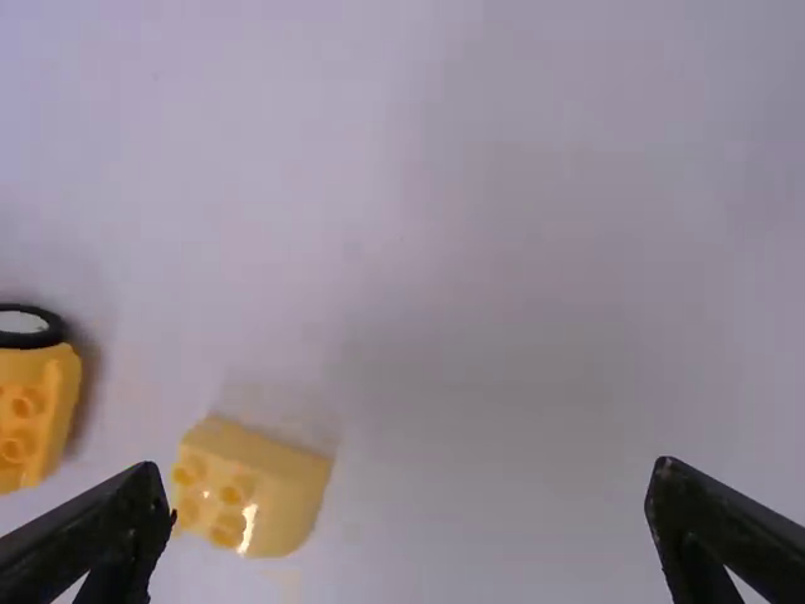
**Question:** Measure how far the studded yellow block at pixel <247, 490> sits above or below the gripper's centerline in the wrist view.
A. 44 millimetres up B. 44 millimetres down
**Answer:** B. 44 millimetres down

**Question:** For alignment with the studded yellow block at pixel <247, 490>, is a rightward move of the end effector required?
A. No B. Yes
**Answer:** A. No

